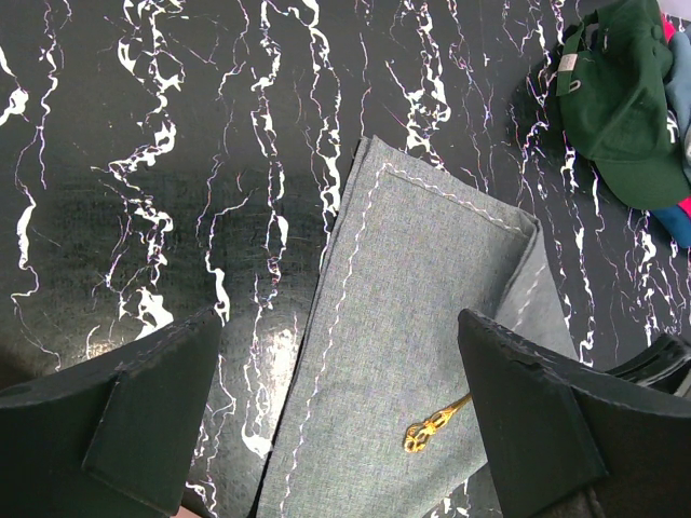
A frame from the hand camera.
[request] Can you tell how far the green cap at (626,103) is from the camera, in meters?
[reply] The camera is 0.455 m from the green cap at (626,103).
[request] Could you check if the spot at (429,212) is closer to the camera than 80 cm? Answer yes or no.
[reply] Yes
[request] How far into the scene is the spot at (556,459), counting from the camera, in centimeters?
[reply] Roughly 7.9 cm from the viewpoint.
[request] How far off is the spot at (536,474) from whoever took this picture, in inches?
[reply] Approximately 3.4 in.
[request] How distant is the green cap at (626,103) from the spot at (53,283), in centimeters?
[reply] Close to 57.9 cm.
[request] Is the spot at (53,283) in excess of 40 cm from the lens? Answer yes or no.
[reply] No
